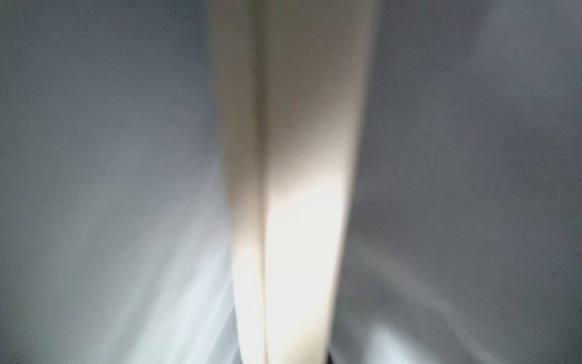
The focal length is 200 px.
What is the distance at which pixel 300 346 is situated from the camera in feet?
0.224

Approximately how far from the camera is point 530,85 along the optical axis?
2.10 inches

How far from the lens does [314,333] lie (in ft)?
0.570

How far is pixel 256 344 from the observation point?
0.481ft
